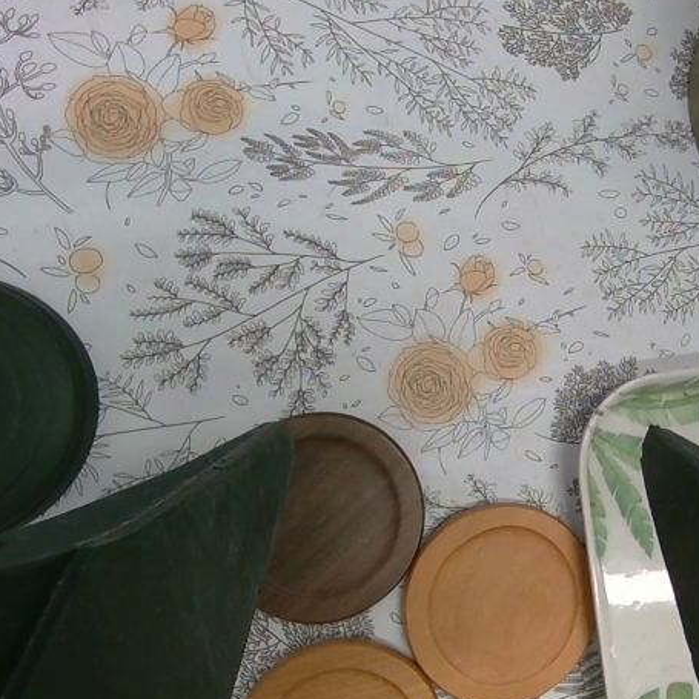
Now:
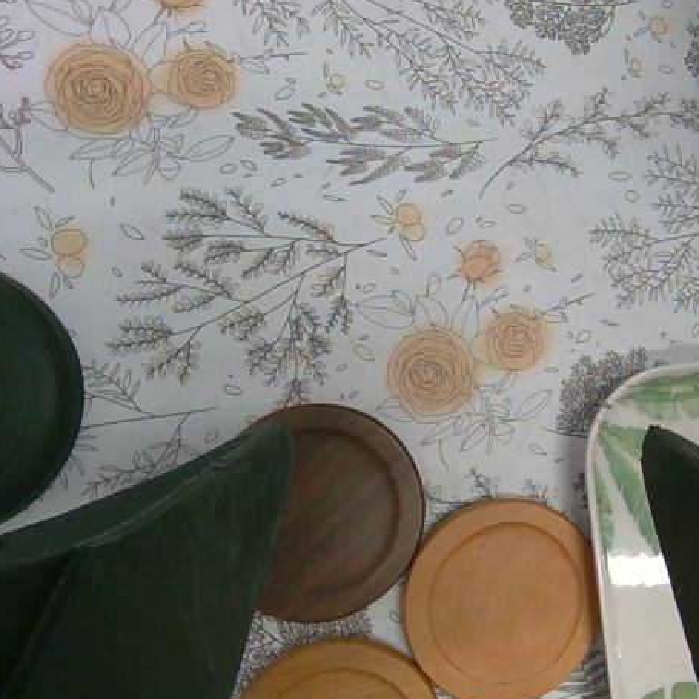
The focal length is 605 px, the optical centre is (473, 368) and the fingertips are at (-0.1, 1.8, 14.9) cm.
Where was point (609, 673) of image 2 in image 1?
[604, 674]
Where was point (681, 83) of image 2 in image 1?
[666, 106]
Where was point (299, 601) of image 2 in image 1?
[304, 603]
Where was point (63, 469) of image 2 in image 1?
[78, 476]
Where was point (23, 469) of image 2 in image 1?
[40, 476]
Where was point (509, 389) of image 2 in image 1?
[505, 398]
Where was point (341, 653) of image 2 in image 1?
[344, 654]
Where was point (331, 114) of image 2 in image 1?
[333, 138]
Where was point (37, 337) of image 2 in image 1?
[56, 350]
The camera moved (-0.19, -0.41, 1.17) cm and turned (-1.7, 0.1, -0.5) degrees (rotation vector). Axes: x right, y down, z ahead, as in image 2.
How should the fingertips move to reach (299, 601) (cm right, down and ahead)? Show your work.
Match in image 1: (304, 603)
Lens distortion: small
Corrected for the turn = (304, 603) rotated by (1.7, -0.1, 0.5) degrees = (303, 581)
Disparity in y = 581 - 601 = -20 px
Pixels from centre = 581 - 368 = 213 px
Depth = (focal length * move down - pixels from centre * move ahead) / disparity = (605 * (-0.41) - 213 * 1.17) / (-20) = (-248.05 - 249.21) / (-20) = -497.26 / (-20) = 24.9 cm
Right of the camera = (x - centre x) * depth / focal length = (299 - 473) * 24.9 / 605 = -7.2 cm
Down from the camera = (y - centre y) * depth / focal length = (601 - 368) * 24.9 / 605 = 9.6 cm
Offset = (right, down, depth) - fingertips = (-7.2, 9.6, 24.9) - (-0.1, 1.8, 14.9) = (-7.1, 7.8, 10.0) cm
Would closing now pinch that exact spot? no
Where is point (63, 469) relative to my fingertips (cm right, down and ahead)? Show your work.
Match in image 1: (78, 476)
Lens distortion: small
Corrected for the turn = (78, 476) rotated by (1.7, -0.1, 0.5) degrees = (78, 454)
Disparity in x = 78 - 63 = 15 px
Pixels from centre = 78 - 473 = -395 px
Depth = (focal length * move right - pixels from centre * move ahead) / disparity = (605 * (-0.19) - (-395) * 1.17) / 15 = (-114.95 - (-462.15)) / 15 = 347.2 / 15 = 23.1 cm
Right of the camera ~ -15.9 cm
Down from the camera ~ 3.9 cm
Offset = (right, down, depth) - fingertips = (-15.9, 3.9, 23.1) - (-0.1, 1.8, 14.9) = (-15.8, 2.1, 8.2) cm
Would closing now pinch that exact spot? no
